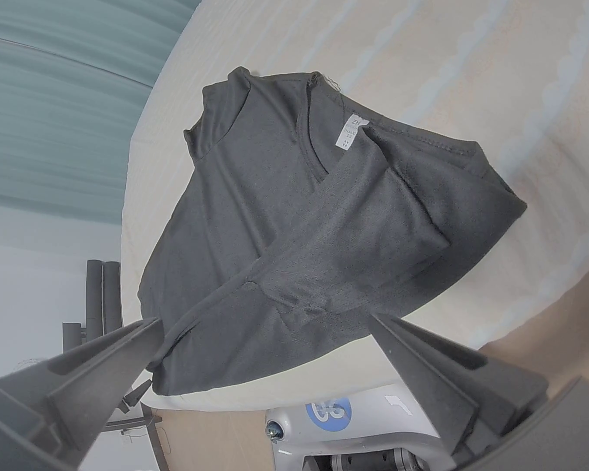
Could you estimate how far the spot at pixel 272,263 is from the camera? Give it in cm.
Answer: 20.8 cm
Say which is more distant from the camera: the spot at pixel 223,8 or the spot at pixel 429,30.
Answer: the spot at pixel 223,8
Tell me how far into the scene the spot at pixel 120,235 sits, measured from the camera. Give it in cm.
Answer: 205.3 cm
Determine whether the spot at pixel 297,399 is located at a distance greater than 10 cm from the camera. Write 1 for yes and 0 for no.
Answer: 1
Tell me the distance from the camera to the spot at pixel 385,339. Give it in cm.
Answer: 8.6 cm
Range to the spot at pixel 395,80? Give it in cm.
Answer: 15.8 cm
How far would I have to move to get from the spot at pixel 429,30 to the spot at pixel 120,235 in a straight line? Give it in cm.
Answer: 281.0 cm
